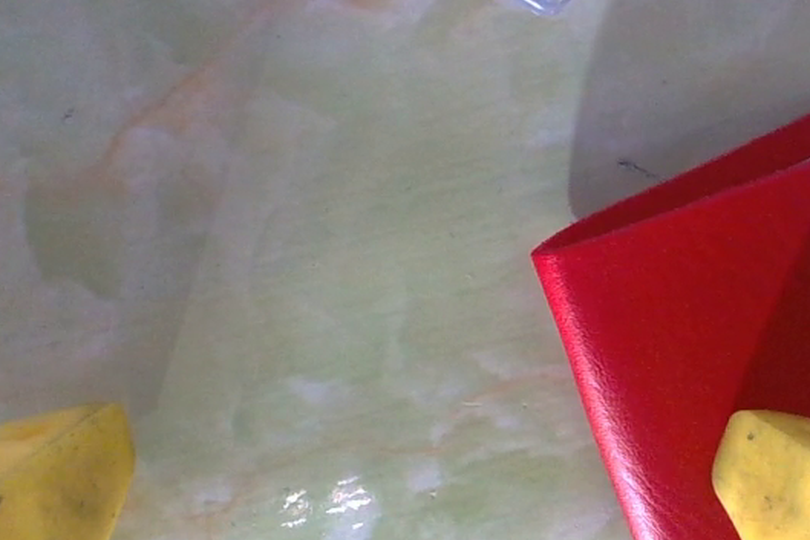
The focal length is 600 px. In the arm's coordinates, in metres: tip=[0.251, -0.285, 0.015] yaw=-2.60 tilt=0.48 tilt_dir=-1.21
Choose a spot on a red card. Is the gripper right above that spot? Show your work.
Red card: pixel (746, 286)
Going straight down, the gripper lands at: (425, 388)
Gap right in the image ~ 0.045 m
Gap up in the image ~ 0.020 m
Image right, in the arm's axes = (cos(yaw), sin(yaw)) = (cos(-2.60), sin(-2.60)) = (-0.857, -0.516)
Image up, in the arm's axes = (-sin(yaw), cos(yaw)) = (0.516, -0.857)
Move = gap right * image right + gap up * image up = 0.045 * (-0.857, -0.516) + 0.020 * (0.516, -0.857) = (-0.028, -0.040) m
Goal = tip + move = (0.251, -0.285) + (-0.028, -0.040) = (0.223, -0.325) m
Distance to move = sqrt((-0.028)**2 + (-0.040)**2) = 0.049 m
Lined up (within 0.02 m)? 0.049 >= 0.02, so no
